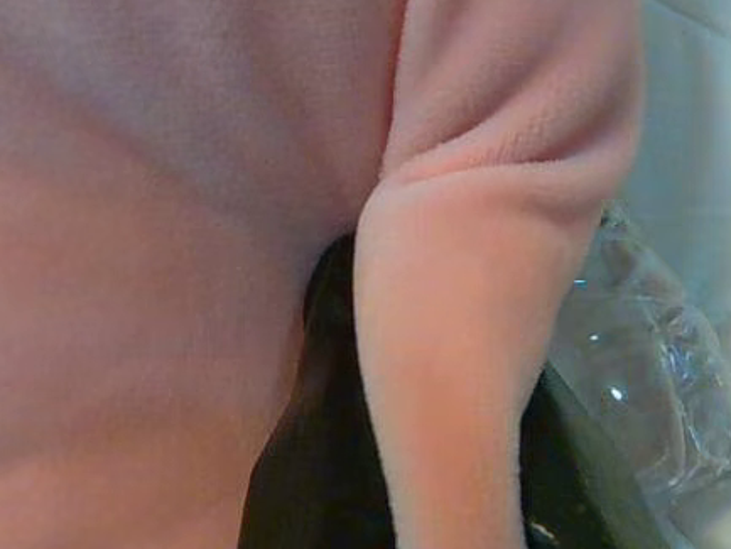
What's the camera's distance to the pink pillow at pixel 468,289?
A. 0.02m
B. 0.03m
C. 0.07m
D. 0.04m
Answer:
C.
need distance the spot at 222,429 to the pink pillow at pixel 468,289
Round it.
Answer:
0.04m
Find the real distance, not the image one, between the spot at 181,318 and the spot at 389,277.
A. 0.03m
B. 0.01m
Answer:
A.
How far away from the viewer does the spot at 222,429 sit?
A. 0.15m
B. 0.09m
Answer:
B.
Tell me the distance between the camera and the spot at 389,277.
A. 0.07m
B. 0.12m
Answer:
A.
Please tell me the depth of the spot at 186,309 as seen from the camera.
A. 0.19m
B. 0.13m
C. 0.08m
Answer:
C.
